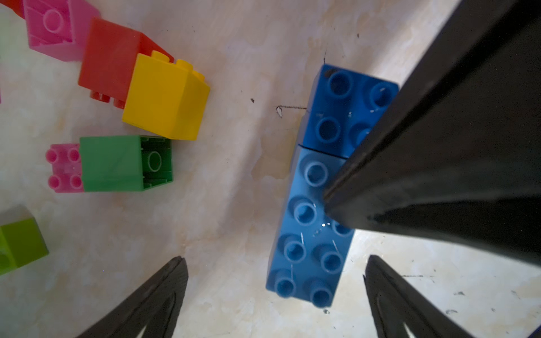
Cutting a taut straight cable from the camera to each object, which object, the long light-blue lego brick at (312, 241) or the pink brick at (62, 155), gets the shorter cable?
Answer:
the long light-blue lego brick
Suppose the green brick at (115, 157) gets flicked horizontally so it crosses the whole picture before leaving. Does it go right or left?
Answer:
right
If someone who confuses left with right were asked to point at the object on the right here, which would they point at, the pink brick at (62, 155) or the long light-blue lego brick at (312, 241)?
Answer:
the pink brick
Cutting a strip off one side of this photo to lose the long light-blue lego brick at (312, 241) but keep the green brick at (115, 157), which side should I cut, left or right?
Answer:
right
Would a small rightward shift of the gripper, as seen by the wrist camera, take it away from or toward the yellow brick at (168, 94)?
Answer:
away from
